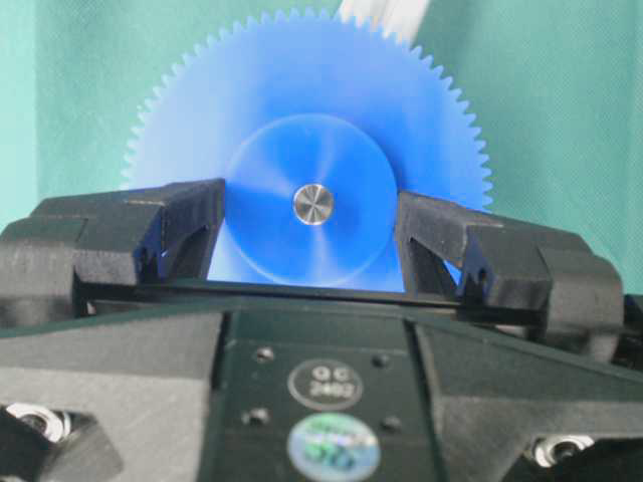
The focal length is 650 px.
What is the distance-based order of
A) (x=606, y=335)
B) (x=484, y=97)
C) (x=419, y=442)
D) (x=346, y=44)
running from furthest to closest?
1. (x=484, y=97)
2. (x=346, y=44)
3. (x=606, y=335)
4. (x=419, y=442)

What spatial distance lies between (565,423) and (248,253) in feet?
0.35

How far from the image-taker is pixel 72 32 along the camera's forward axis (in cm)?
25.3

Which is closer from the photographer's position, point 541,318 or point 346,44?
point 541,318

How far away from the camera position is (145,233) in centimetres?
12.2

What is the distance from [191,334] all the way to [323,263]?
87mm

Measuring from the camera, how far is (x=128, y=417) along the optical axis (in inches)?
3.37

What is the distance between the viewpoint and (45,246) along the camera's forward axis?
11.5 cm

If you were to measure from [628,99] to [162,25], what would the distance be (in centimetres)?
19.0

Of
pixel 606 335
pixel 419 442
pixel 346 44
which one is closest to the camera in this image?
pixel 419 442

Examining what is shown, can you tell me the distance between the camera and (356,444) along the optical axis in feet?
0.25

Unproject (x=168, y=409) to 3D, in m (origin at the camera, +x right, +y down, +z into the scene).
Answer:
(-0.019, 0.021, 0.085)

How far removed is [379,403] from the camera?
82 mm

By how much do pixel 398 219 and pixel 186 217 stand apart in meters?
0.06

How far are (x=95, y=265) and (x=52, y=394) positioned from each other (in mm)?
33

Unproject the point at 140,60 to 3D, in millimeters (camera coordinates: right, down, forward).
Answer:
(-69, -74, 255)

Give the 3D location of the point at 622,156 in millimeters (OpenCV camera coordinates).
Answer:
(127, -39, 271)

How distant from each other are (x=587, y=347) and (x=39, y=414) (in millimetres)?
91

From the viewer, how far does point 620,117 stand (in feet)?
0.88

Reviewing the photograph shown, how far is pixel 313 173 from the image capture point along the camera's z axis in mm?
175

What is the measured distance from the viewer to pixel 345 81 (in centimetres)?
17.3

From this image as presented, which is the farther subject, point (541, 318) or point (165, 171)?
point (165, 171)
